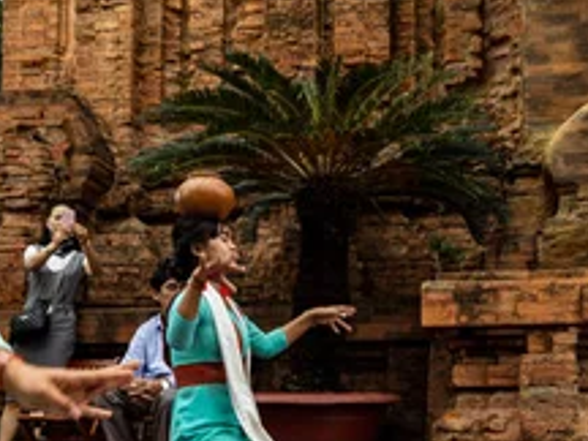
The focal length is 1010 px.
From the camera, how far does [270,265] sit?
30.9ft

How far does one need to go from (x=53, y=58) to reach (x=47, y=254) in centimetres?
308

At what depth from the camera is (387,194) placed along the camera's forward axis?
8.31m

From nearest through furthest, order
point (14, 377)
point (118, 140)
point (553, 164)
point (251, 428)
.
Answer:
point (14, 377) → point (251, 428) → point (553, 164) → point (118, 140)

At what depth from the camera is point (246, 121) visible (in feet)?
25.7

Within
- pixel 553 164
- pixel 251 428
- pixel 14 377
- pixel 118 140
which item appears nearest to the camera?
pixel 14 377

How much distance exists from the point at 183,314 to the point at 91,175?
4.74m

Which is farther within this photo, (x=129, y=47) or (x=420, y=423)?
(x=129, y=47)

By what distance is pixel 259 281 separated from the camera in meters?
9.30

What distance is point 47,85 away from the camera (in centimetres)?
1070

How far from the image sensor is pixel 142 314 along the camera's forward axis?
29.4 feet

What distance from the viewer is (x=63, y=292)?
8451mm

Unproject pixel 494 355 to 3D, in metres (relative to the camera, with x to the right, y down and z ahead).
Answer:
(1.37, 0.92, 6.78)

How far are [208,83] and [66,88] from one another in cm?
140

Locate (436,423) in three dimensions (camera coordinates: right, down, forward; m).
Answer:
(0.98, 1.39, 6.78)

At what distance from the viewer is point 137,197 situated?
10113 millimetres

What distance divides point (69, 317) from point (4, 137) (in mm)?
2290

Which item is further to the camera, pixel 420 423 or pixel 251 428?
pixel 420 423

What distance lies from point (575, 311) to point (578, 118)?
236 cm

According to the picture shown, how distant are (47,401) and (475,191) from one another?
6301 mm

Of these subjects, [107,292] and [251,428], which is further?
[107,292]

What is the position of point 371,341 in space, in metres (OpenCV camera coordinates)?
(0.67, 1.04, 8.57)

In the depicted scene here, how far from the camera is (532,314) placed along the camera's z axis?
6.58 meters
